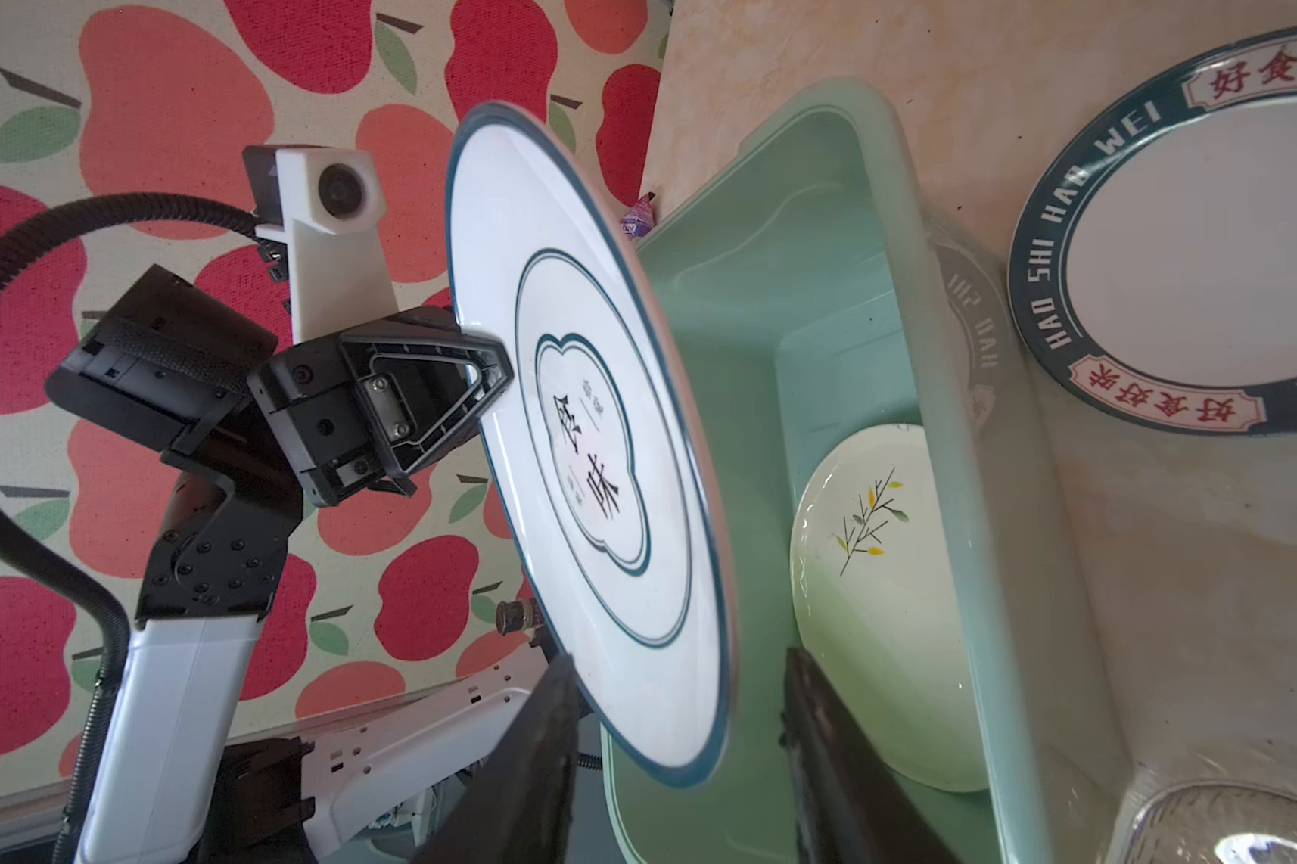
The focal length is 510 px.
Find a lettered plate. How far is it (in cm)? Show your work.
Position in the image: (1218, 246)
Opposite edges: (1203, 54), (1203, 434)
Size in the image = 434 - 54 = 380 px
True size ≈ 18.6 cm
Distance from the camera = focal length * true size / size in the image = 510 * 18.6 / 380 = 25.0 cm
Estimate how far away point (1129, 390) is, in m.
0.281
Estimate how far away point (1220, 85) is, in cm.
26.3
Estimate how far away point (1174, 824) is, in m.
0.254
